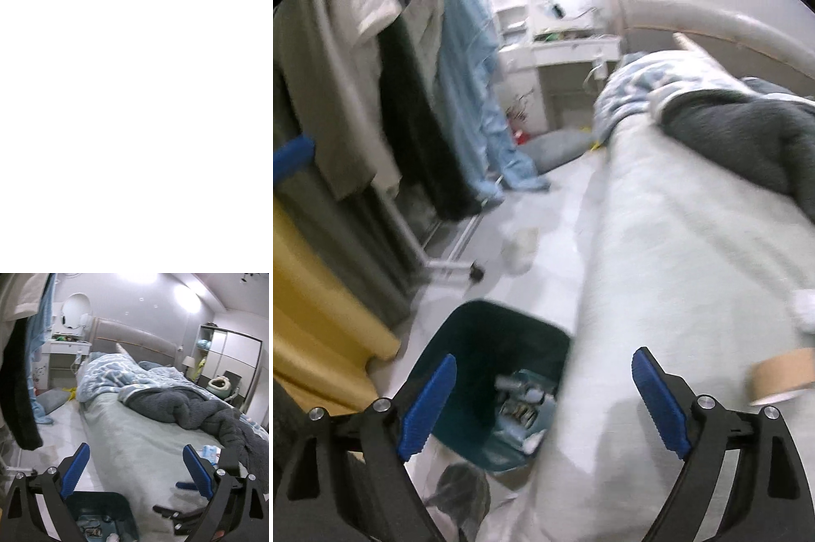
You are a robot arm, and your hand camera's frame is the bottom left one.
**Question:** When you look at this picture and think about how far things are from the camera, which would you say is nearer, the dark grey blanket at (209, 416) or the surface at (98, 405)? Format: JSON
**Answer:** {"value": "dark grey blanket at (209, 416)"}

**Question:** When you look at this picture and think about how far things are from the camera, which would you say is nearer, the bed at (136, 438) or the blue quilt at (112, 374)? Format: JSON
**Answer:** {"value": "bed"}

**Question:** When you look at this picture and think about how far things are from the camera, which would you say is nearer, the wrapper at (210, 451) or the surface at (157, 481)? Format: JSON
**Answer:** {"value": "surface at (157, 481)"}

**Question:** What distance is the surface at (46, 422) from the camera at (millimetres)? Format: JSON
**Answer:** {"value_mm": 916}

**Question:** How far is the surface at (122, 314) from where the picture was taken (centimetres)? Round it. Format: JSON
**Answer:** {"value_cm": 152}

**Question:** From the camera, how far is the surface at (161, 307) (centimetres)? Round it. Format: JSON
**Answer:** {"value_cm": 169}

